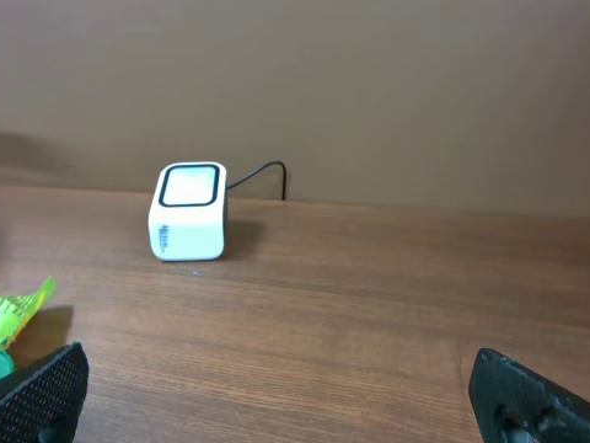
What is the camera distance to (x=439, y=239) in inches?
20.64

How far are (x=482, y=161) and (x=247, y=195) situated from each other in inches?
13.91

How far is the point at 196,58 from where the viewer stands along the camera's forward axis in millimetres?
564

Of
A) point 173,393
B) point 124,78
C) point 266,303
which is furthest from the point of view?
point 124,78

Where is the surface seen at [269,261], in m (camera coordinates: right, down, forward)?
(-0.031, 0.048, 0.481)

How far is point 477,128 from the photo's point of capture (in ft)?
1.797

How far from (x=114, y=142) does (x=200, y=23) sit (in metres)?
0.246

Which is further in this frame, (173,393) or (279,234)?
(279,234)

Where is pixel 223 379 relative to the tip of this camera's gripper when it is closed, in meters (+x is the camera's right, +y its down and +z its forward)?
(-0.054, 0.093, 0.224)

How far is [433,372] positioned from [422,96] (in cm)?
36.4

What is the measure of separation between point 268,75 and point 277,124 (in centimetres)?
7.1

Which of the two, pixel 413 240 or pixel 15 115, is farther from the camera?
pixel 15 115

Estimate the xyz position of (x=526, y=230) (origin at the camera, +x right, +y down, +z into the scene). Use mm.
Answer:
(310, 12, 543)

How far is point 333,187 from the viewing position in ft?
2.044

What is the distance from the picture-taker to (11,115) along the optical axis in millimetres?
657

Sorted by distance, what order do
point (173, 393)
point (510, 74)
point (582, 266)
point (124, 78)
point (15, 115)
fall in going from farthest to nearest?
point (15, 115), point (124, 78), point (510, 74), point (582, 266), point (173, 393)

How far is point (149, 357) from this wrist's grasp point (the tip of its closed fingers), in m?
0.287

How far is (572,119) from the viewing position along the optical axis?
1.721ft

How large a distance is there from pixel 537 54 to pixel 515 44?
0.030 m

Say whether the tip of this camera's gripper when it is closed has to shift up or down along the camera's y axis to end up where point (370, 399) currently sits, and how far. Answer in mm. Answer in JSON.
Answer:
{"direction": "down", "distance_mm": 100}

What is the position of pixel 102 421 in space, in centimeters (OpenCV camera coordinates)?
(-14.0, 14.6, 28.4)

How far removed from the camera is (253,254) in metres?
0.496

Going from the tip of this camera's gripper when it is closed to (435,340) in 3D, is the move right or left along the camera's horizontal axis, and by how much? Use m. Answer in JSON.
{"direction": "right", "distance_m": 0.129}

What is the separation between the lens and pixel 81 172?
0.688m

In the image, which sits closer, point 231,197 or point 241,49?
point 241,49

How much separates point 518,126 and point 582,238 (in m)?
0.166

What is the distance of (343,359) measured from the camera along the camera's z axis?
0.338m
